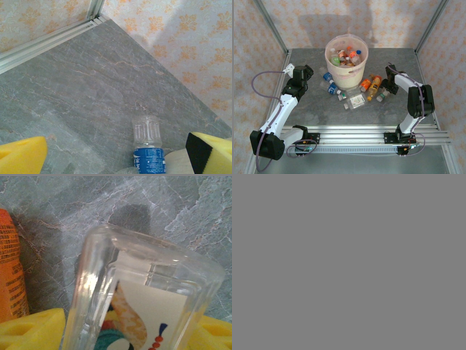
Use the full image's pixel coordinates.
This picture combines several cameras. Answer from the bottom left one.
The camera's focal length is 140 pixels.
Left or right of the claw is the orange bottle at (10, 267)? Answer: left
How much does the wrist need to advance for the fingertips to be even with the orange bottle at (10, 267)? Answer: 0.7cm
